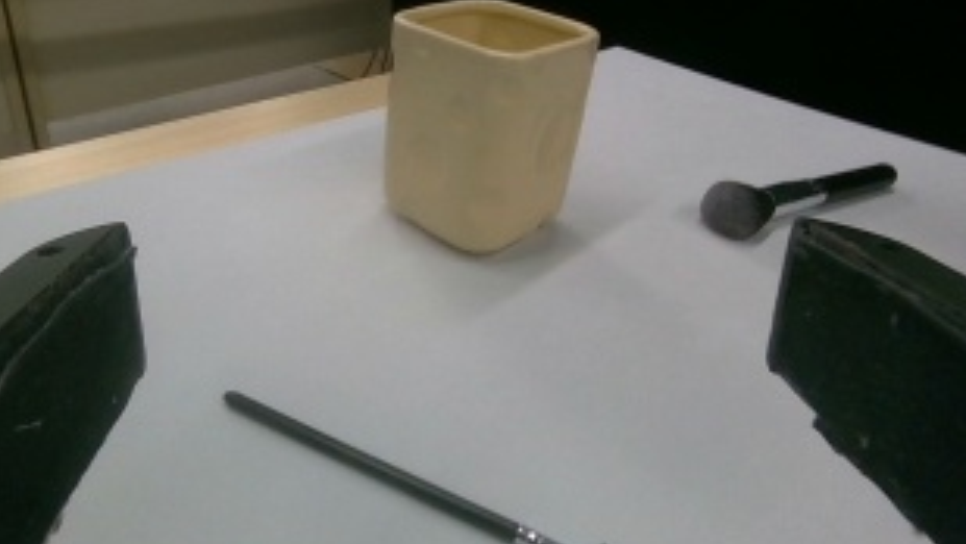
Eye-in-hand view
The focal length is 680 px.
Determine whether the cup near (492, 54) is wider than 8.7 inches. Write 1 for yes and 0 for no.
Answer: 0
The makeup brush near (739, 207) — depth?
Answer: 14.7 inches
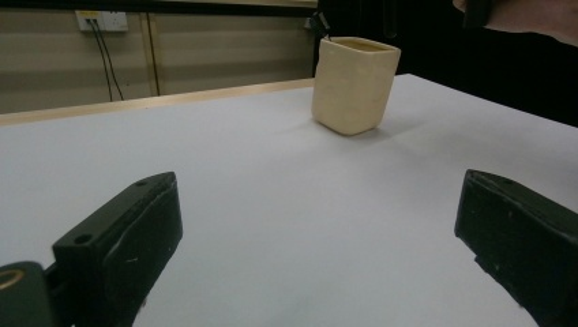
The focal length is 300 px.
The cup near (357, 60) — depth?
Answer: 13.1 inches
